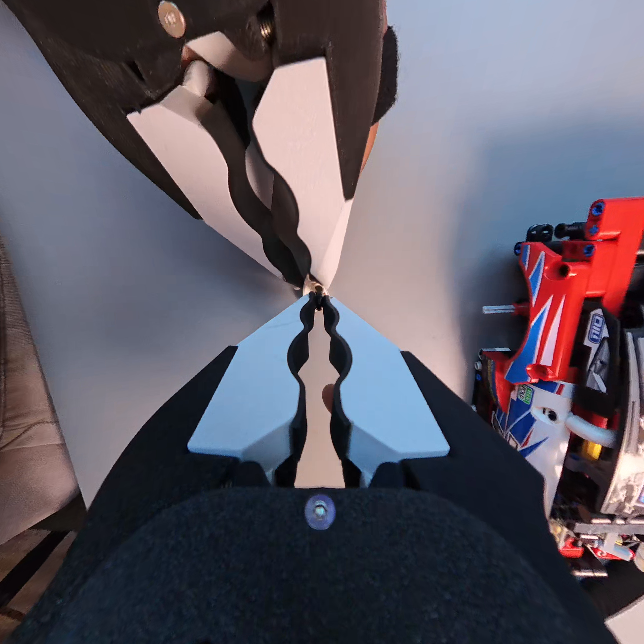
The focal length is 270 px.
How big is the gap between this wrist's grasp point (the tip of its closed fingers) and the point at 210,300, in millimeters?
76

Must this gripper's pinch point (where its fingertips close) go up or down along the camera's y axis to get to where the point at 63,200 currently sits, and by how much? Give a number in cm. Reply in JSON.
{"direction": "up", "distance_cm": 5.9}

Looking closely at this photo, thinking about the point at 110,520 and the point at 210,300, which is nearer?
the point at 110,520

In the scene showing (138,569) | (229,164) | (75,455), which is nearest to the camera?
(138,569)

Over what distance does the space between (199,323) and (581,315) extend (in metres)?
0.207

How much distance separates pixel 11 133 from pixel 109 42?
155 millimetres

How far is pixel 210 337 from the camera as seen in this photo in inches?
7.23

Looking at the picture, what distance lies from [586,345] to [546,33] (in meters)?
0.146

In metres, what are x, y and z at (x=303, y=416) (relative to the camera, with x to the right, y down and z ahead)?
(-0.005, 0.026, 0.075)

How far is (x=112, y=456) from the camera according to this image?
21.9cm

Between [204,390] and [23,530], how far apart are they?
317mm

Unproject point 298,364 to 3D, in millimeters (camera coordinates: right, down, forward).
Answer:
(-9, 16, 104)

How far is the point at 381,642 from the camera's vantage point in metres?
0.037

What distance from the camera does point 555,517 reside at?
14.5cm

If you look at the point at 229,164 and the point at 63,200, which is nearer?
the point at 229,164

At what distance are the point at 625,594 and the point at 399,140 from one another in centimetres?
35.6

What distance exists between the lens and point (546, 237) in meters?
0.131

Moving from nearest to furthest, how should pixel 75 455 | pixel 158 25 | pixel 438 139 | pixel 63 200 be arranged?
pixel 158 25
pixel 438 139
pixel 63 200
pixel 75 455

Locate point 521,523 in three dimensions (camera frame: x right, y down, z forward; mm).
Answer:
(38, 38, 52)

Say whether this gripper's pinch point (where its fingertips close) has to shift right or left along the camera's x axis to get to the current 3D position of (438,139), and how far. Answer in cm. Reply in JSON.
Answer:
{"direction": "right", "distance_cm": 6.1}

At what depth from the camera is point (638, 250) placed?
4.31 inches

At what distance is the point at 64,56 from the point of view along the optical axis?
0.074 metres

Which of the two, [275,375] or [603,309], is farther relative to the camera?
[603,309]

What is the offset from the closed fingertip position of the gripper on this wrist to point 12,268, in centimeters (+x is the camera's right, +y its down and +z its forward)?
(-20.3, -2.1, 2.4)

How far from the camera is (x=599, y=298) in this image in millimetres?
117

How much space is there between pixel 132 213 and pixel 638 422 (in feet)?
0.877

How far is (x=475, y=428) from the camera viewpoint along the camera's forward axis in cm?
6.9
